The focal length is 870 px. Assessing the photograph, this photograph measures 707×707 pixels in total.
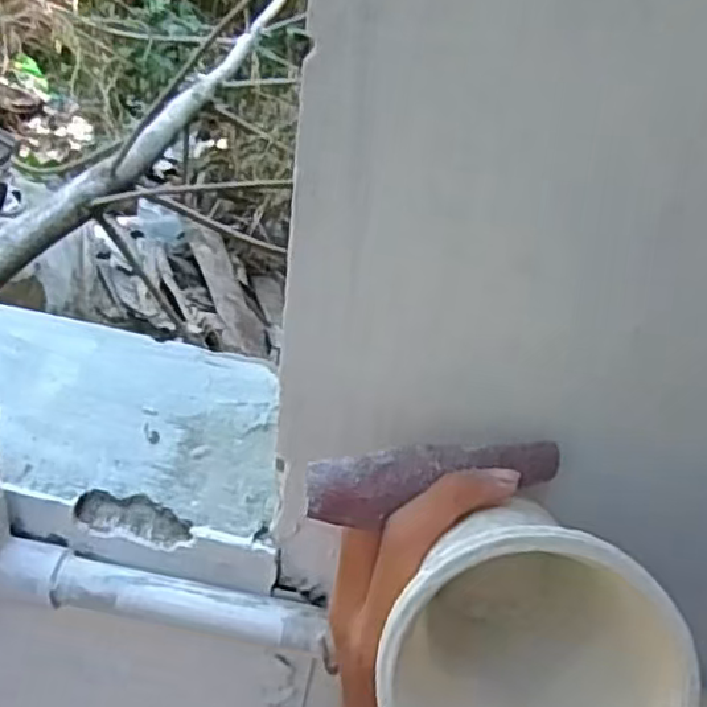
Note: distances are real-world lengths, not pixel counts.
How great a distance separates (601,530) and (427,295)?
0.12 meters

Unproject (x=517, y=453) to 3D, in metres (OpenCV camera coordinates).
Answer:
(0.062, 0.038, 0.335)

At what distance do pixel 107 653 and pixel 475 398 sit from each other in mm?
265

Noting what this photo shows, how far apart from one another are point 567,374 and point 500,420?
3.4 centimetres

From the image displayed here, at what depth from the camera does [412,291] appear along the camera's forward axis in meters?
0.33

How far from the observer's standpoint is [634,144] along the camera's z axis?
0.948 feet

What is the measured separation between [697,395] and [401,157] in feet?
0.47

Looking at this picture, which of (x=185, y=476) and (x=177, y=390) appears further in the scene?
(x=177, y=390)

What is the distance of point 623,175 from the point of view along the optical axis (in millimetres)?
294

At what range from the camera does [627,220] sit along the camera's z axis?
11.88 inches

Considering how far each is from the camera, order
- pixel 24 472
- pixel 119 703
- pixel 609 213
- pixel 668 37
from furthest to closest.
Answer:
pixel 119 703 > pixel 24 472 > pixel 609 213 > pixel 668 37

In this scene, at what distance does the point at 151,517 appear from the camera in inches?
16.92

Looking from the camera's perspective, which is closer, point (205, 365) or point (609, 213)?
point (609, 213)

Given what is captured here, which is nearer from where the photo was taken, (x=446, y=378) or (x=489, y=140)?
(x=489, y=140)

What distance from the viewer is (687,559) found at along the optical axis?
0.36 meters

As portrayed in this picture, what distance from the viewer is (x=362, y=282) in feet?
1.09

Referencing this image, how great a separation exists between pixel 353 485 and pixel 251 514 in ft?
0.40

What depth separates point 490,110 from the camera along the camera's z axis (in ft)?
0.95

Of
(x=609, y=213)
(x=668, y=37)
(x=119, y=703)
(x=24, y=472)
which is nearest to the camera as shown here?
(x=668, y=37)

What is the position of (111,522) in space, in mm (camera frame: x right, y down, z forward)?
(-120, 84, 431)

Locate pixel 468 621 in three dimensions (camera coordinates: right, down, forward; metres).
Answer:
(0.047, 0.110, 0.363)

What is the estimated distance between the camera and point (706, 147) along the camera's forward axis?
0.936ft

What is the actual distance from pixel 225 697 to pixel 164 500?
121mm
